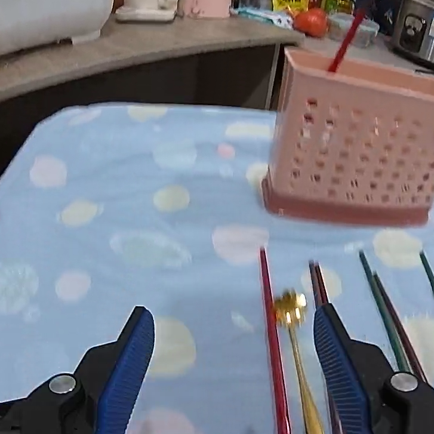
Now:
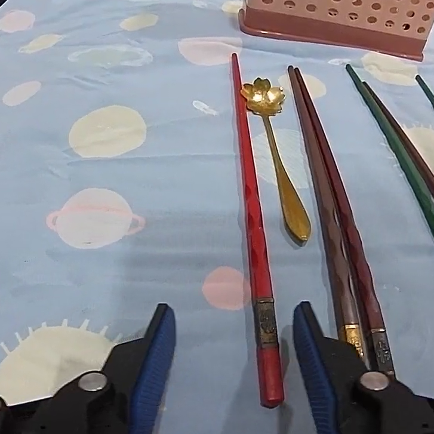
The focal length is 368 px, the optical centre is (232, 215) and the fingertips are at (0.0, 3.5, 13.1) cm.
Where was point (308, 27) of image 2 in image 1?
[328, 209]
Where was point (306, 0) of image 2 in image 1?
[328, 187]
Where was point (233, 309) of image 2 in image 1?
out of view
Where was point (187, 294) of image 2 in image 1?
out of view
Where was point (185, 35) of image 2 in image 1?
[217, 221]
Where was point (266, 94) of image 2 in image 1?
[293, 312]
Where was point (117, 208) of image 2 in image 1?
[182, 426]
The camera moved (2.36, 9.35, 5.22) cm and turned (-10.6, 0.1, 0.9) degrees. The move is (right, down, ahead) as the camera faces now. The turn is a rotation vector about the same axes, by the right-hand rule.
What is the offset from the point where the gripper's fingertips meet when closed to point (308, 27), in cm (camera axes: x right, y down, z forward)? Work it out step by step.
Same point in image 1: (328, 209)
Lens distortion: too large to triangulate
Depth by eye: about 28.7 cm
Right of the camera: about 6.7 cm
Down from the camera: about -16.5 cm
Offset = (right, down, depth) - fingertips = (6.7, -16.5, 28.7) - (0.0, 3.5, 13.1) = (6.7, -20.0, 15.6) cm
Would closing now pinch that exact spot? no
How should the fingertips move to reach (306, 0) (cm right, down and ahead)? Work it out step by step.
Same point in image 1: (328, 187)
Lens distortion: too large to triangulate
Depth by eye: about 26.8 cm
Right of the camera: about 6.3 cm
Down from the camera: about -18.1 cm
Offset = (right, down, depth) - fingertips = (6.3, -18.1, 26.8) - (0.0, 3.5, 13.1) = (6.3, -21.6, 13.7) cm
Would closing now pinch that exact spot? no
